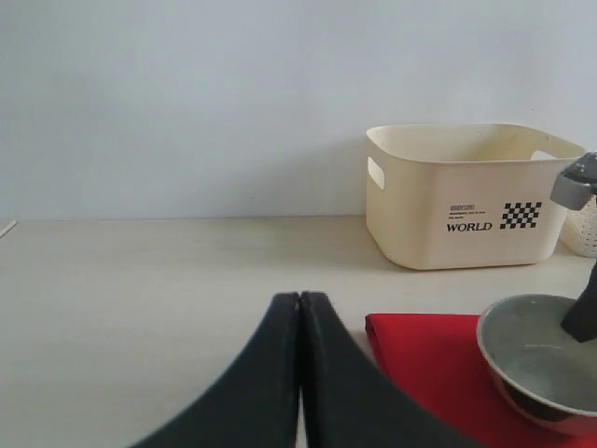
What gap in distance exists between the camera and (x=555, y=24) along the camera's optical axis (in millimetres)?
623

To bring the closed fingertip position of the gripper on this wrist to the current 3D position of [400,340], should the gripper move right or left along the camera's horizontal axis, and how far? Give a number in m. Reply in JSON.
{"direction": "right", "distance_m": 0.095}

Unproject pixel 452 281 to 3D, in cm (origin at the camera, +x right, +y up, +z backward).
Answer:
(18.6, -9.3, -54.9)

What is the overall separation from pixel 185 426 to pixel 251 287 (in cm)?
47.7

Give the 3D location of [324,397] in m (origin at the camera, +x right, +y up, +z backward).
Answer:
(0.004, -0.031, -0.073)

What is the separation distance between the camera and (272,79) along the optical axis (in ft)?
2.058

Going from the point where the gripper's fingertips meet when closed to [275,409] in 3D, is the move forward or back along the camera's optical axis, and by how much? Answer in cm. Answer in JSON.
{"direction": "back", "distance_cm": 5.2}

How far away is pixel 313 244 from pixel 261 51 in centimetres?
26.8

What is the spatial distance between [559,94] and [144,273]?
0.622m

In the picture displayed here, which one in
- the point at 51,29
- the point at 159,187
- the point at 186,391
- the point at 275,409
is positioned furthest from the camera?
the point at 159,187

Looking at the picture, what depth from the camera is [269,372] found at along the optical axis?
0.078m

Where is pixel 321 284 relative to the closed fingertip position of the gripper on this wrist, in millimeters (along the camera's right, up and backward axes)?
(27, -64, -423)

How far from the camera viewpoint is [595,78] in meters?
0.656

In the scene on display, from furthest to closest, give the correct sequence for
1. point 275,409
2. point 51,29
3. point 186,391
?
point 51,29
point 186,391
point 275,409

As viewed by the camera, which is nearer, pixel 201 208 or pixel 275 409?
pixel 275 409

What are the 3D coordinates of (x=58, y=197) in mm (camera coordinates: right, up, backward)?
(-351, 9, -683)

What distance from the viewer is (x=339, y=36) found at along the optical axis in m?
0.608

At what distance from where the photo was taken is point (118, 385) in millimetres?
401

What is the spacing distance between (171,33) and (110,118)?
0.478 ft

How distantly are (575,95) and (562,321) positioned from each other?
408 millimetres

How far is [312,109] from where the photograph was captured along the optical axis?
648 millimetres

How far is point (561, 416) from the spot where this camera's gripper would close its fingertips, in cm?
28.5

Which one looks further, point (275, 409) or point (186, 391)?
point (186, 391)

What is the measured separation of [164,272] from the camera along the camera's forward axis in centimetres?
56.5

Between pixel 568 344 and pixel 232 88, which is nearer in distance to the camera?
pixel 568 344

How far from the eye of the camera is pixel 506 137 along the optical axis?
0.671 metres

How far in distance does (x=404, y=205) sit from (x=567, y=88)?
0.337 meters
